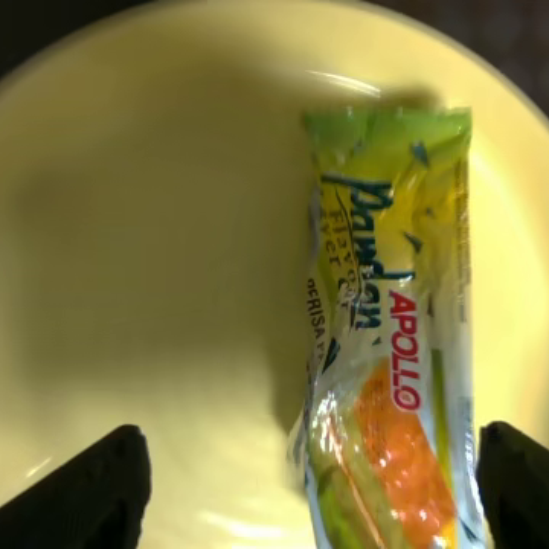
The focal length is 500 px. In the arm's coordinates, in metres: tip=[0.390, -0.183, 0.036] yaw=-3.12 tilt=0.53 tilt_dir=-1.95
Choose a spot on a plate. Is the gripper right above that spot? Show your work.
Plate: at (83, 299)
Where the gripper would land: (272, 402)
Offset right in the picture ≈ -0.048 m
Offset up in the picture ≈ 0.028 m
Picture right, in the arm's axes = (cos(yaw), sin(yaw)) = (cos(-3.12), sin(-3.12)) = (-1.000, -0.022)
Picture up, in the arm's axes = (-sin(yaw), cos(yaw)) = (0.022, -1.000)
Move = offset right × picture right + offset up × picture up = -0.048 × (-1.000, -0.022) + 0.028 × (0.022, -1.000) = (0.049, -0.027) m
New position = tip + move = (0.390, -0.183) + (0.049, -0.027) = (0.439, -0.210) m
Distance to move = √(0.049² + (-0.027)²) = 0.056 m
Lined up (within 0.02 m)? 0.056 ≥ 0.02, so no
